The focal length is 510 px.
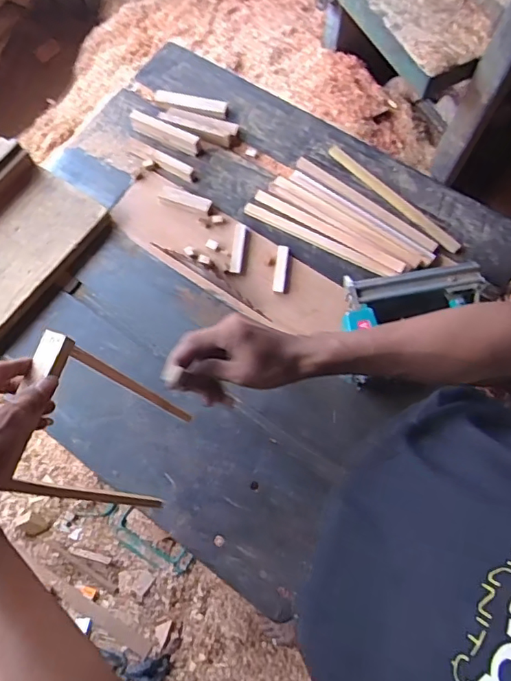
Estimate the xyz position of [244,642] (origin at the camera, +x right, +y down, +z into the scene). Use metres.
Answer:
(-0.028, 0.748, 1.259)

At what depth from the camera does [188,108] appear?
936 mm

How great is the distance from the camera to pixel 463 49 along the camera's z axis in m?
1.123

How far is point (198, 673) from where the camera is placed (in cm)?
125.6

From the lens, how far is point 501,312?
18.48 inches

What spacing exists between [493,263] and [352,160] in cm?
29.6

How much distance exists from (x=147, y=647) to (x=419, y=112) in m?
1.710

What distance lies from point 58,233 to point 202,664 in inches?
42.66

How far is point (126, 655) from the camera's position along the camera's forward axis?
1.268 metres

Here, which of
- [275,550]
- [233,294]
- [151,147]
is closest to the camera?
[275,550]

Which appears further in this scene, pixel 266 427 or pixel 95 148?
pixel 95 148

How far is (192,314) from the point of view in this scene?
821 mm

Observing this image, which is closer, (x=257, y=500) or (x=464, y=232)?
(x=257, y=500)

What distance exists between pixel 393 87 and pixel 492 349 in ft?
4.474

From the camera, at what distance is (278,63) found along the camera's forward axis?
178.3cm

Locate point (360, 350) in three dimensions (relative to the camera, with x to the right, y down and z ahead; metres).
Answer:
(0.100, 0.009, 0.483)

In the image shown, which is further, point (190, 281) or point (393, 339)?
point (190, 281)

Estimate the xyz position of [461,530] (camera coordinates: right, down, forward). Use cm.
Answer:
(13.4, 12.4, 33.1)

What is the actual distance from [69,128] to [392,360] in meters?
1.808

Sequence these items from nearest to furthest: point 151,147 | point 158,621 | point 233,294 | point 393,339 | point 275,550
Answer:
point 393,339, point 275,550, point 233,294, point 151,147, point 158,621

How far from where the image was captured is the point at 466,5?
1146 millimetres

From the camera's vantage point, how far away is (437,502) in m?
0.373

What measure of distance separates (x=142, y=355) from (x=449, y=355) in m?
0.488
